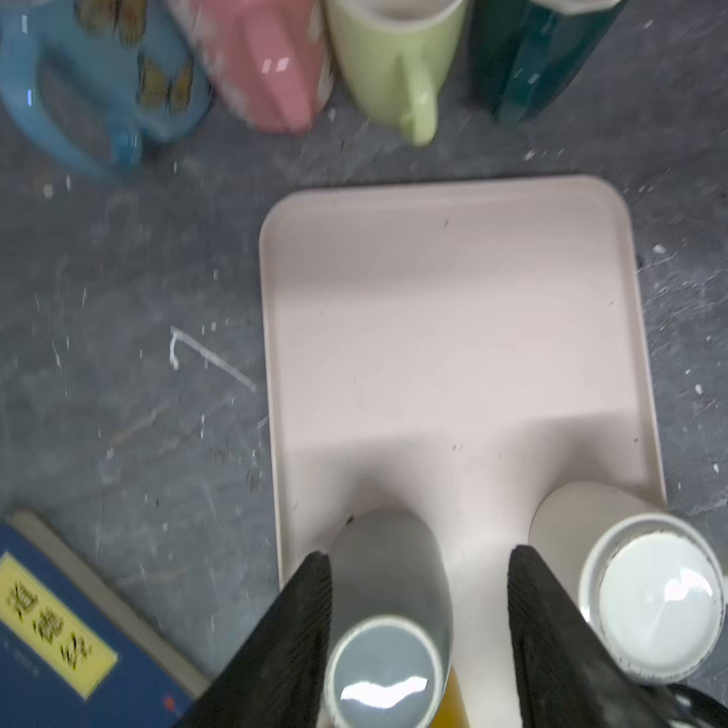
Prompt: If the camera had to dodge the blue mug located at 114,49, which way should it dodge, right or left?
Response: Right.

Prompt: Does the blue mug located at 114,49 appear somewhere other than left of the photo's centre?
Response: No.

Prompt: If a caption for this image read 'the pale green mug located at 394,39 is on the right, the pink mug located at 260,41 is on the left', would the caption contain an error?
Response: No.

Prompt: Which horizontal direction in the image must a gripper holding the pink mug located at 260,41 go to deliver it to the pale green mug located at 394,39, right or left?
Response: Right.

